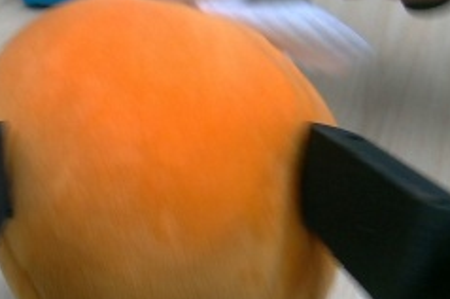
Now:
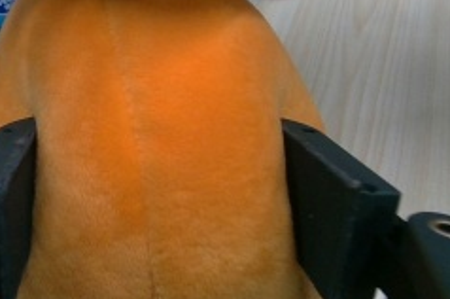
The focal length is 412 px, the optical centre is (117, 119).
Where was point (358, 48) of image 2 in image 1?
[380, 86]
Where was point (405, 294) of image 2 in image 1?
on the gripper
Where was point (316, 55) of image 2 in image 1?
[342, 86]
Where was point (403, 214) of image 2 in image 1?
hidden
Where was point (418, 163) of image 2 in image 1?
hidden
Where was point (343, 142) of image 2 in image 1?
hidden
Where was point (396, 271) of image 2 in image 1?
on the gripper
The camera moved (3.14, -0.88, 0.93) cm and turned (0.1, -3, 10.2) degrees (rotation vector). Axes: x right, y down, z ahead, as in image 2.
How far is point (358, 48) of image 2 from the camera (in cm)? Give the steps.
Same point in image 1: (380, 86)
Lens distortion: small
With the camera's turn undone = (380, 86) rotated by (-0.1, 3, -10.2) degrees = (401, 36)
Disparity in x = 401 - 358 = 43 px
Pixels from centre = 401 - 117 = 284 px
Depth = (focal length · move right - pixels from centre · move ahead) / disparity = (412 · 3.14 - 284 · 0.93) / 43 = (1293.68 - 264.12) / 43 = 1029.56 / 43 = 23.9 cm
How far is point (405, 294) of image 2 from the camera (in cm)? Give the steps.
Same point in image 1: it moves with the camera, so can't triangulate
Depth ≈ 6.5 cm
